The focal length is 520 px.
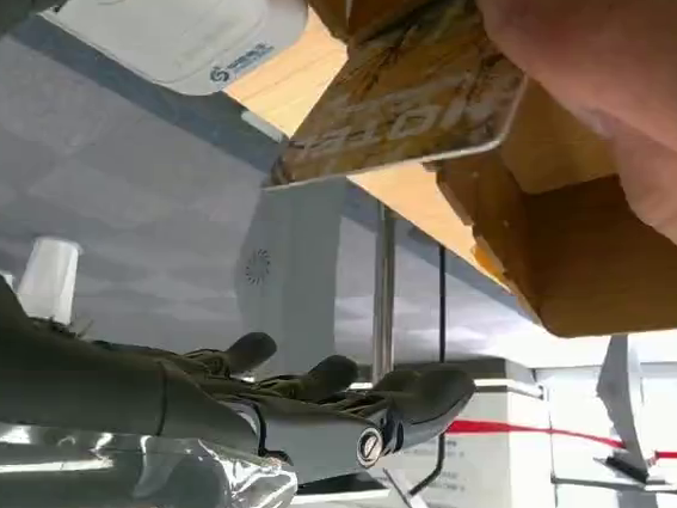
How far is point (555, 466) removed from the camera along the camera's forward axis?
547.0 cm

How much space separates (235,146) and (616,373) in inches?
105.72

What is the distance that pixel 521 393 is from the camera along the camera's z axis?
532.7 cm

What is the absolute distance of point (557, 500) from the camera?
210.87 inches

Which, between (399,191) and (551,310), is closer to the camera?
(551,310)

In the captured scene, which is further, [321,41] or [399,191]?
[399,191]

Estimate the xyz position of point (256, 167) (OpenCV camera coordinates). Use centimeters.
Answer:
(-30.3, -31.3, 187.9)

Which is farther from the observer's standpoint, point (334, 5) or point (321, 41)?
point (321, 41)

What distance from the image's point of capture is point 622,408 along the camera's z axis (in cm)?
305.4

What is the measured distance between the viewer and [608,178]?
205mm

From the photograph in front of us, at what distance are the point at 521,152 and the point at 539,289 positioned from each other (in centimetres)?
5.5

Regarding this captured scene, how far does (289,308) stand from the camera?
4.040 feet

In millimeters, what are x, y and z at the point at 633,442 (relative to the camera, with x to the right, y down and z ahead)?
(1666, 1070, 2957)

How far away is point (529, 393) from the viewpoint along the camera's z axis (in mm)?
5426

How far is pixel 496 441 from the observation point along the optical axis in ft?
16.535

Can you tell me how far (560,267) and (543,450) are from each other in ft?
19.599

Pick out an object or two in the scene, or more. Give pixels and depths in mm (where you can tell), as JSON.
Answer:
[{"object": "card", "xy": [410, 95]}, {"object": "box", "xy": [589, 269], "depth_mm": 199}]

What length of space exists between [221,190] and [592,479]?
5.035m
